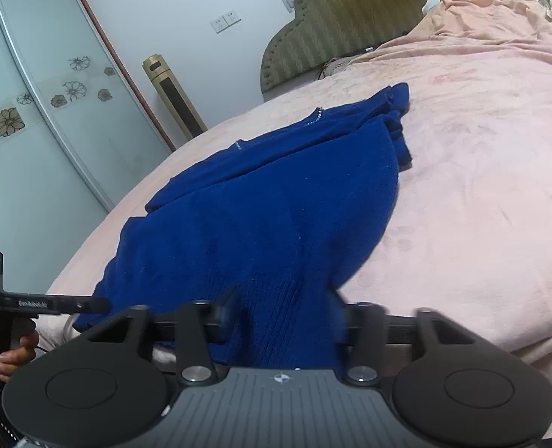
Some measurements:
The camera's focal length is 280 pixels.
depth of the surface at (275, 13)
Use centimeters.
Maybe 133.3 centimeters.

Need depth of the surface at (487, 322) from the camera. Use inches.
That's 3.7 inches.

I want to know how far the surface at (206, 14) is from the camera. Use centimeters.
Somewhere near 134.1 centimeters.

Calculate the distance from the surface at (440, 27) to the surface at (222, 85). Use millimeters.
About 1349 millimeters apart.

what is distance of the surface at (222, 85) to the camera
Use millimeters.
I'd estimate 1600 millimeters.

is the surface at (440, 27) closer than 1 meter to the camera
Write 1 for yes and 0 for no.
1

